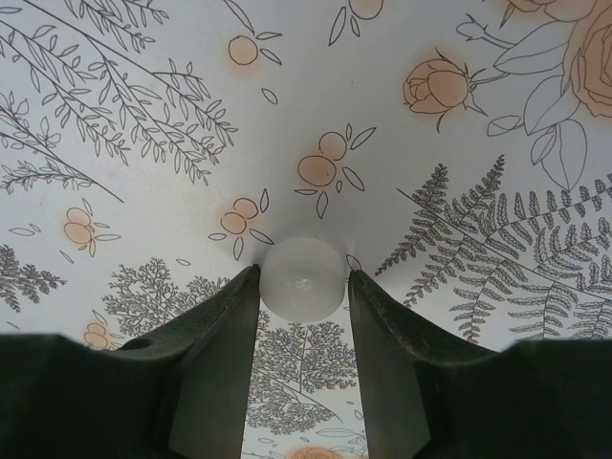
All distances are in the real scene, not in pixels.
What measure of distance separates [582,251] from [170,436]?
0.150 meters

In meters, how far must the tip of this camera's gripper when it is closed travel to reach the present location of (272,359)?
0.053

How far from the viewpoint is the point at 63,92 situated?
116 millimetres

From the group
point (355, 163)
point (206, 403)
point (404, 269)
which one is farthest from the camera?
point (404, 269)

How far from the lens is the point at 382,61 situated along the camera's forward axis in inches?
4.29

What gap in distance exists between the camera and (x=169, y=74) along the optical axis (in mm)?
113

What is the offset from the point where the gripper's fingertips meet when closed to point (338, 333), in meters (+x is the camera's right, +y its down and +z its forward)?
(0.015, 0.027, 0.017)

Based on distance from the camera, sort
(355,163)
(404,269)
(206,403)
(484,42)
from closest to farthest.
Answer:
(206,403), (484,42), (355,163), (404,269)

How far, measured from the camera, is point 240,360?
10.6 cm

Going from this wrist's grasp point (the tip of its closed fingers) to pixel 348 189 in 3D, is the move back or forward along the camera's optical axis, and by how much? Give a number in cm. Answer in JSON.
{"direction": "back", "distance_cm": 1.9}

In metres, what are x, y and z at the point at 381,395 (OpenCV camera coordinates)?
(0.016, 0.037, 0.084)

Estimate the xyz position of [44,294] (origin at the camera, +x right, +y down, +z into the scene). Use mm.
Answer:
(-114, 28, 161)

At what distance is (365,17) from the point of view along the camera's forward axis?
0.339 feet

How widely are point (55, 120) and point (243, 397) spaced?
10.6cm

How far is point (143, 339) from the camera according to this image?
77 millimetres

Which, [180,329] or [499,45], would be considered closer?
[180,329]

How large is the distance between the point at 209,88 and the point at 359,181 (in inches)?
2.21

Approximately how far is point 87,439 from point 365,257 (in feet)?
0.378

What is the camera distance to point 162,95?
0.116 m

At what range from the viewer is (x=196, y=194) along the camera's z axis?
133 millimetres

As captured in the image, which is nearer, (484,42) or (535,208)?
(484,42)

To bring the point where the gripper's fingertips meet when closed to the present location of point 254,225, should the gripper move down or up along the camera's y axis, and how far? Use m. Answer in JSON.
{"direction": "up", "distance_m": 0.020}

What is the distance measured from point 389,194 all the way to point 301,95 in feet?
0.147

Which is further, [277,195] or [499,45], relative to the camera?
[277,195]

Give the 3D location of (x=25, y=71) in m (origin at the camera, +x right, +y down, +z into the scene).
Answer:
(-0.086, -0.048, 0.114)

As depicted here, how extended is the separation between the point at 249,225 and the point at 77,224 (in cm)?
6.6

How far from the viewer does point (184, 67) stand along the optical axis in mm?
112
